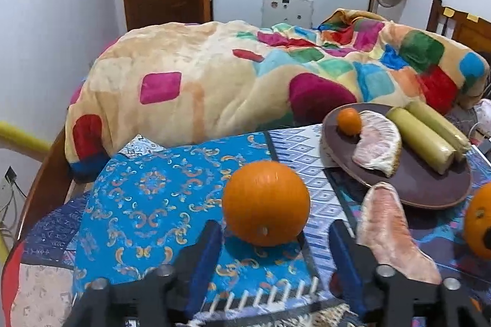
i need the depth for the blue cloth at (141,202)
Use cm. 20.0cm
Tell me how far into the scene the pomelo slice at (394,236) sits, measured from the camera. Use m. 0.148m
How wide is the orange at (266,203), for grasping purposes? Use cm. 5.8cm
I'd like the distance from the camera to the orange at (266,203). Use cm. 14.0cm
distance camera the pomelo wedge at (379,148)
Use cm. 23.3cm
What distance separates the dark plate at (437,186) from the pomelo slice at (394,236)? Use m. 0.117m
